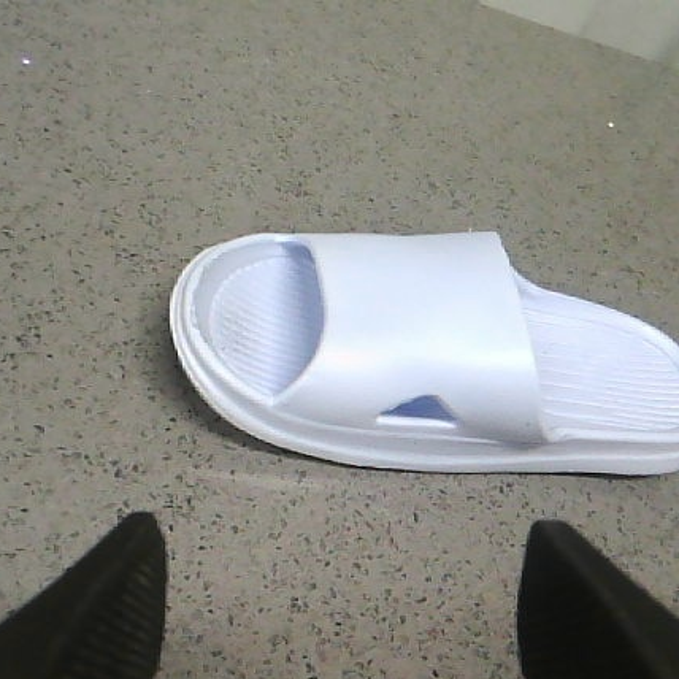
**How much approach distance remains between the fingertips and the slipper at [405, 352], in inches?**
6.2

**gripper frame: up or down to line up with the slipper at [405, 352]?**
down

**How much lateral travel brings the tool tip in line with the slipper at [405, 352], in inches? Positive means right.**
0.8

